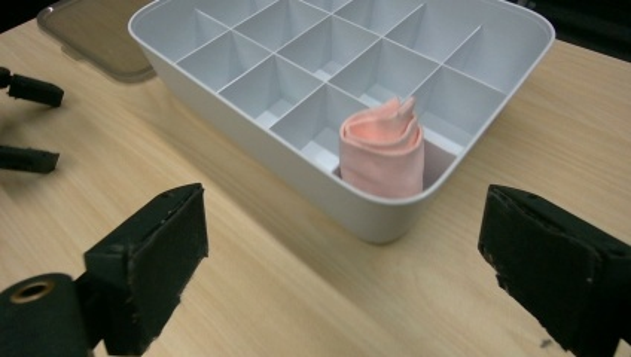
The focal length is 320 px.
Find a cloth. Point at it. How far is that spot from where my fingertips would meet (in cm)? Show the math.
Where the fingertips would meet: at (340, 197), depth ~ 11.2 cm
Cloth: at (383, 153), depth ~ 19.5 cm
Forward = object depth - fingertip depth = 19.5 - 11.2 = 8.3 cm
Right of the fingertips ~ 3.2 cm
Down from the fingertips ~ -2.1 cm
Distance = sqrt(forward**2 + right**2 + down**2) = sqrt(8.3**2 + 3.2**2 + (-2.1)**2) = 9.1 cm
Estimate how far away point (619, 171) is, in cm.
27.4
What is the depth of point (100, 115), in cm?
33.8
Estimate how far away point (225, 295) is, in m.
0.23
